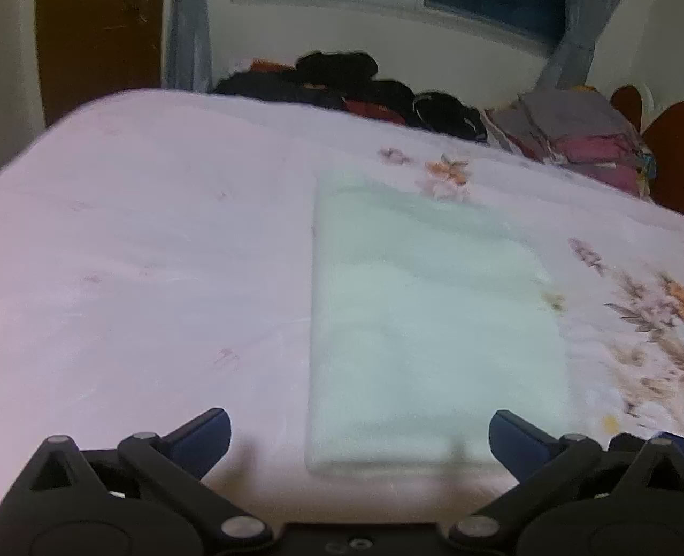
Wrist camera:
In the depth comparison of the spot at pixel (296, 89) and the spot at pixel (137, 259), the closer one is the spot at pixel (137, 259).
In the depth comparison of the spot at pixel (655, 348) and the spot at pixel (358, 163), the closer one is the spot at pixel (655, 348).
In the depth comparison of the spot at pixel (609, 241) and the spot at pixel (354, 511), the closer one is the spot at pixel (354, 511).
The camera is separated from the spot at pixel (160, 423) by 0.191 metres.
